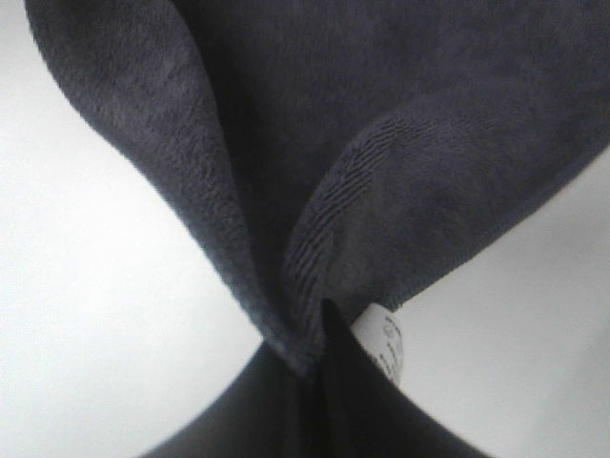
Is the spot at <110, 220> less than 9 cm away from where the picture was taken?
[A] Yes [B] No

[B]

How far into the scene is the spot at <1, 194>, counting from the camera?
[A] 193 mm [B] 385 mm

[A]

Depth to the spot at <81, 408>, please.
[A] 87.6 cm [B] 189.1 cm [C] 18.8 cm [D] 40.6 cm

[C]

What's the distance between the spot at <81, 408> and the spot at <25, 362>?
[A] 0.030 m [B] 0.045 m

[A]

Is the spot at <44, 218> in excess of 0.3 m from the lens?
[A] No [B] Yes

[A]

